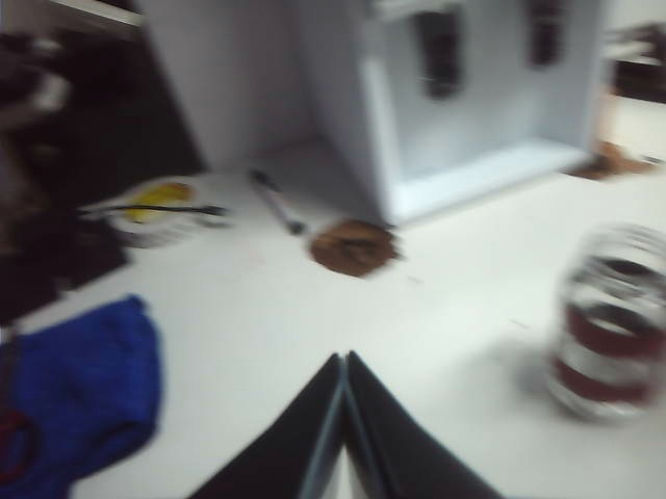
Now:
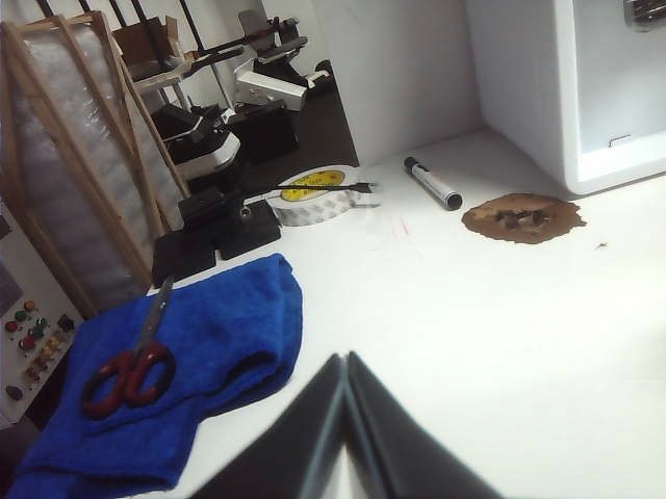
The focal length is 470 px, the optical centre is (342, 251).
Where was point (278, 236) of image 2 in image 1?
[128, 261]
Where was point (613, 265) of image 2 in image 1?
[420, 298]
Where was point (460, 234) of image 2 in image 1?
[306, 263]
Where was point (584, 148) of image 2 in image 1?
[402, 181]
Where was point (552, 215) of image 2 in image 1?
[377, 246]
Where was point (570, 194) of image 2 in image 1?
[388, 225]
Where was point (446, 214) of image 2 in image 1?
[293, 239]
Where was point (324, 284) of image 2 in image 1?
[181, 322]
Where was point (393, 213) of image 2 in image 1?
[244, 236]
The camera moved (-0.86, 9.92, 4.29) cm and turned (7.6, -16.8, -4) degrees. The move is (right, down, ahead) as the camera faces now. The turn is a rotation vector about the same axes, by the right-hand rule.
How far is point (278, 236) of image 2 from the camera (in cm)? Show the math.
In image 1: (128, 261)
Lens distortion: small
With the camera's turn undone = (128, 261) rotated by (-7.6, 16.8, 4) degrees = (275, 312)
Shift in y = 312 - 236 = 76 px
Pixels from centre = 312 - 251 = 61 px
Depth = (focal length * move down - pixels from centre * move ahead) / shift = (470 * 9.92 - 61 * 4.29) / 76 = (4662.4 - 261.69) / 76 = 4400.71 / 76 = 57.9 cm
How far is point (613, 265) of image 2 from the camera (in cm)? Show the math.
In image 1: (420, 298)
Lens distortion: small
With the camera's turn undone = (420, 298) rotated by (-7.6, 16.8, 4) degrees = (571, 382)
Shift in y = 382 - 265 = 117 px
Pixels from centre = 382 - 251 = 131 px
Depth = (focal length * move down - pixels from centre * move ahead) / shift = (470 * 9.92 - 131 * 4.29) / 117 = (4662.4 - 561.99) / 117 = 4100.41 / 117 = 35.0 cm
